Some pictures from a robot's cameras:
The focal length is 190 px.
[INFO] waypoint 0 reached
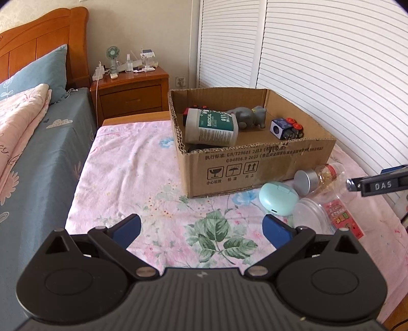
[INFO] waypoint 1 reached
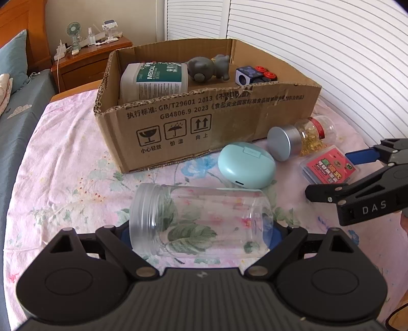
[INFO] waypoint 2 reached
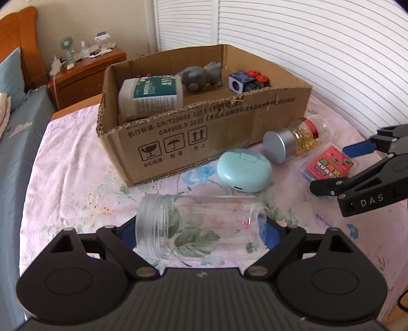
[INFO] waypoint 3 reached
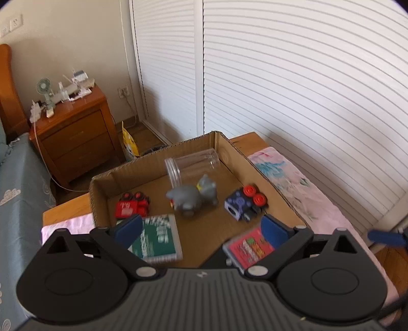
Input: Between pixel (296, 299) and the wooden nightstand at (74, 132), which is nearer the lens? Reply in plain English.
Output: Pixel (296, 299) is in front.
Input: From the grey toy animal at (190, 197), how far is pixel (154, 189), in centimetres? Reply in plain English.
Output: Roughly 9.7 cm in a straight line.
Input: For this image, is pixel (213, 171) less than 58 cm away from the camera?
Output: Yes
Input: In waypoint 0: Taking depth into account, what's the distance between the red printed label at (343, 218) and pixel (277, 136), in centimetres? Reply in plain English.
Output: roughly 19.7 cm
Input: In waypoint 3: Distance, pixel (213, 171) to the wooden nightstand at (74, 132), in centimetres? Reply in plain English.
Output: My estimate is 85.6 cm.
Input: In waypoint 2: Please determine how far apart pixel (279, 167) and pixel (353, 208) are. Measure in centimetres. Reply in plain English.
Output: It's about 11.0 cm.
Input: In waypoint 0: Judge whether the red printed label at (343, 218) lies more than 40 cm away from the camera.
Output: No
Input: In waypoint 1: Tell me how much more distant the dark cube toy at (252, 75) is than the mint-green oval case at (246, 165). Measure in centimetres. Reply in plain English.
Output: Looks like 7.6 cm.
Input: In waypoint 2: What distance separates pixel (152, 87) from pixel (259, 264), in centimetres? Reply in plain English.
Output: Around 22.9 cm.
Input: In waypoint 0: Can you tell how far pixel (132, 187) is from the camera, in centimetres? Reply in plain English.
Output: Depth: 26.6 cm.
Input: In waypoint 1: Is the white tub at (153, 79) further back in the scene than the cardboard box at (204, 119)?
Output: Yes
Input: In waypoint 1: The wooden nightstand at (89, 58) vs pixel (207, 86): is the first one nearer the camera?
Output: No
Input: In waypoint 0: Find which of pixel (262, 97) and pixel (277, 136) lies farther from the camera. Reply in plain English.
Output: That would be pixel (262, 97).
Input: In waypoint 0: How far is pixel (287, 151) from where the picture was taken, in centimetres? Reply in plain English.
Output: It's 23.6 cm away.
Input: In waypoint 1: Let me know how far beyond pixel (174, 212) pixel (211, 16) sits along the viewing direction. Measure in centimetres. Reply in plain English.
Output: Pixel (211, 16) sits 54.9 cm further back.
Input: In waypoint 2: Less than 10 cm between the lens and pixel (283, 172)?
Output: No
